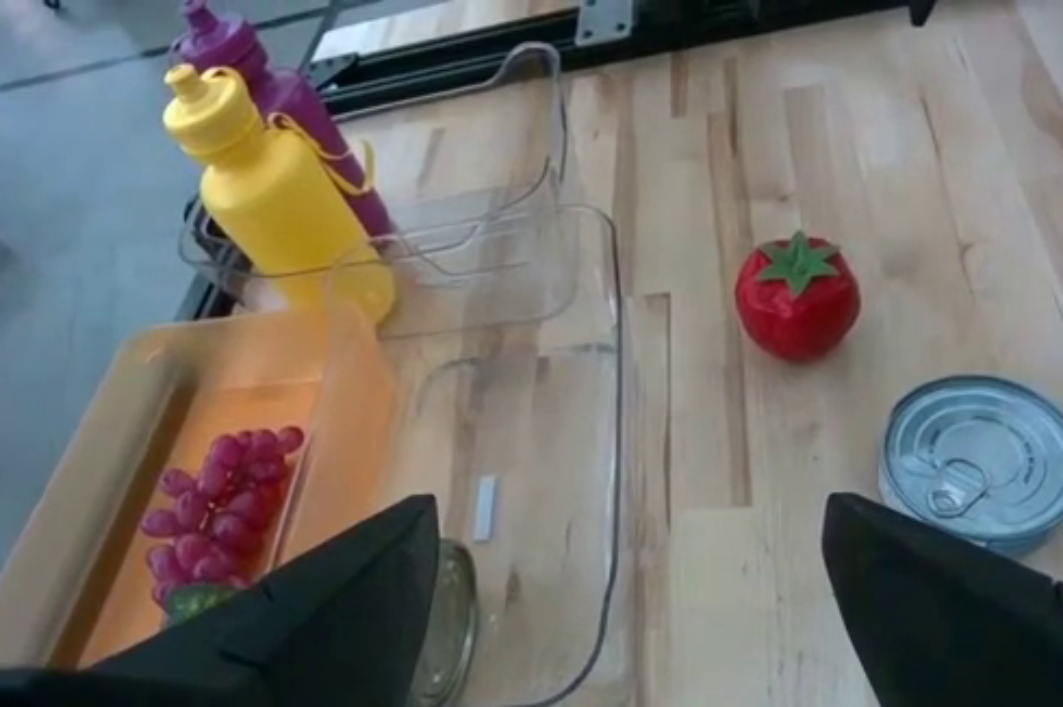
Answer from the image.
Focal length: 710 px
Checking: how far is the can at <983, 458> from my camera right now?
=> Approximately 32.3 centimeters
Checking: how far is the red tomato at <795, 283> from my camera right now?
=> Approximately 36.7 centimeters
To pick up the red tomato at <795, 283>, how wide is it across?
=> Approximately 6.1 centimeters
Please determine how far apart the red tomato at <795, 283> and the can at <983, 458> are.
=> Approximately 12.3 centimeters
